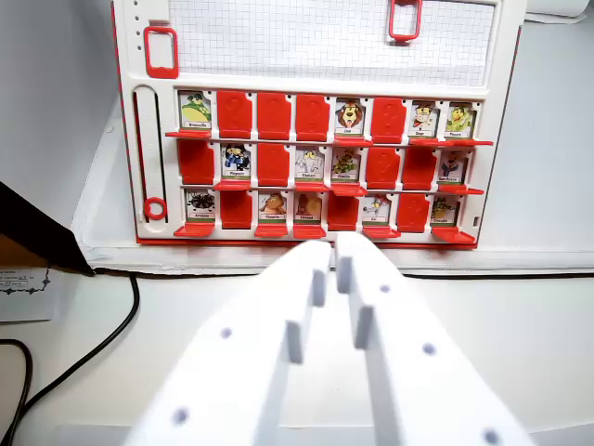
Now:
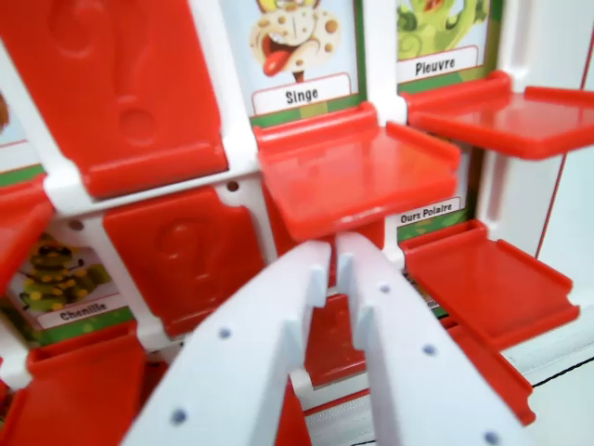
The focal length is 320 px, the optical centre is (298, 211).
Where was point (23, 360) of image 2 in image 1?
[329, 182]
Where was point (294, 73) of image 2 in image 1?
[419, 128]
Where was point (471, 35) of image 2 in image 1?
[466, 129]
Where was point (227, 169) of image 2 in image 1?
[400, 144]
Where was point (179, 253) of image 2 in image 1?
[380, 163]
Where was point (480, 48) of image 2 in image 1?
[468, 133]
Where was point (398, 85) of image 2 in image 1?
[444, 136]
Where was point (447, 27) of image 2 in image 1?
[459, 126]
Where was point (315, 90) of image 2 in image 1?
[423, 133]
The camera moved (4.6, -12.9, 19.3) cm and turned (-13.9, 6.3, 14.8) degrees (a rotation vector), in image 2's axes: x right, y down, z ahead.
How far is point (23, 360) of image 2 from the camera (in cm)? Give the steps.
Same point in image 1: (329, 182)
Lens distortion: small
With the camera's turn undone = (329, 182) rotated by (13.9, -6.3, -14.8) degrees = (275, 99)
Shift in y = 99 - 360 = -261 px
Pixels from centre = 99 - 211 = -112 px
Depth = (focal length * move down - pixels from centre * move ahead) / shift = (320 * (-12.9) - (-112) * 19.3) / (-261) = (-4128 - (-2161.6)) / (-261) = -1966.4 / (-261) = 7.5 cm
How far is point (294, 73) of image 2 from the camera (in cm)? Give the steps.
Same point in image 1: (419, 128)
Lens distortion: small
With the camera's turn undone = (419, 128) rotated by (13.9, -6.3, -14.8) degrees = (354, 16)
Shift in x = 354 - 294 = 60 px
Pixels from centre = 354 - 298 = 56 px
Depth = (focal length * move right - pixels from centre * move ahead) / shift = (320 * 4.6 - 56 * 19.3) / 60 = (1472 - 1080.8) / 60 = 391.2 / 60 = 6.5 cm
